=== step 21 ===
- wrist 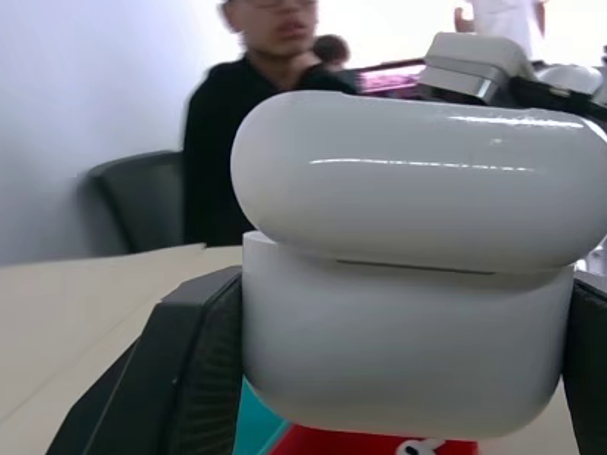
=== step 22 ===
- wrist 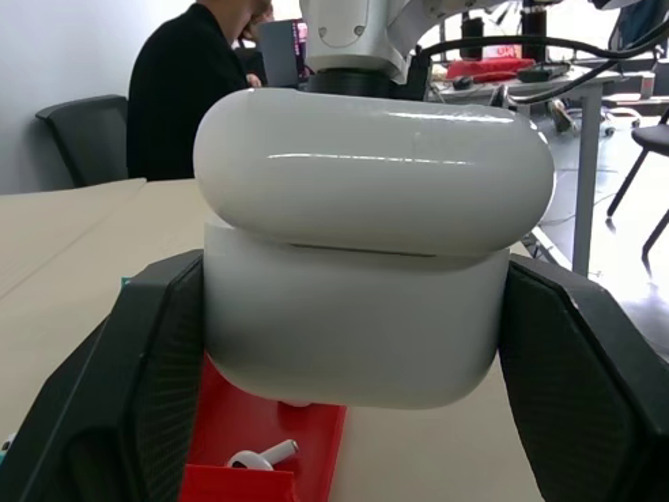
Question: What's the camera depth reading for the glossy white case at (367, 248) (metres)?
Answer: 0.081 m

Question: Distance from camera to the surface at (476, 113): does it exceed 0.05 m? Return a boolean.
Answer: True

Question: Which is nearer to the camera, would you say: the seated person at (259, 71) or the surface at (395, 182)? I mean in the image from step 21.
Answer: The surface at (395, 182)

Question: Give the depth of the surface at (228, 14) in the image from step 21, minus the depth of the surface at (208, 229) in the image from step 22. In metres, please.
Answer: 0.862 m

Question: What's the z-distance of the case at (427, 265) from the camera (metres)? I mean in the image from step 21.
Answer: 0.082 m

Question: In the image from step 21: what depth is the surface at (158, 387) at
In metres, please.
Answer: 0.067 m

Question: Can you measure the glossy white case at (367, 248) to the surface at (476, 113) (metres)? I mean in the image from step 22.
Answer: 0.026 m

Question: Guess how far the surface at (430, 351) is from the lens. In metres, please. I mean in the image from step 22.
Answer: 0.086 m

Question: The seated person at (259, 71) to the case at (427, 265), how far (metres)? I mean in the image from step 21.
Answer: 0.917 m

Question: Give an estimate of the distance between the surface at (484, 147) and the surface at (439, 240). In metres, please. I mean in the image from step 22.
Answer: 0.015 m

